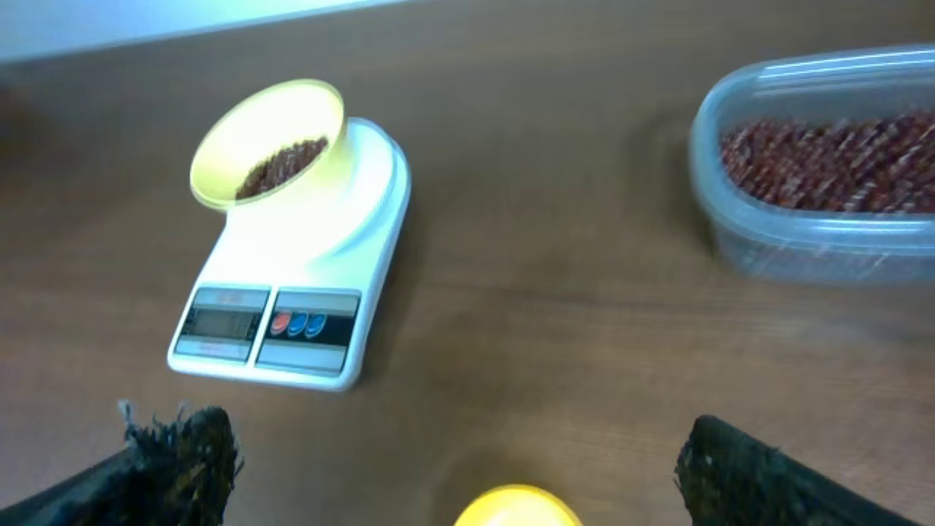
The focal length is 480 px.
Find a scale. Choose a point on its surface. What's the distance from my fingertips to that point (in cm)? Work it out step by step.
Where the fingertips would meet: pixel (462, 436), depth ~ 9.5 cm
Scale: pixel (278, 314), depth ~ 32.9 cm
Ahead = object depth - fingertip depth = 32.9 - 9.5 = 23.4 cm
Right of the fingertips ~ -12.9 cm
Down from the fingertips ~ 0.2 cm
Distance = sqrt(ahead**2 + right**2 + down**2) = sqrt(23.4**2 + (-12.9)**2 + 0.2**2) = 26.7 cm
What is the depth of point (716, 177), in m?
0.238
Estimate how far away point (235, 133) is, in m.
0.369
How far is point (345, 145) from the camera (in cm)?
33.0
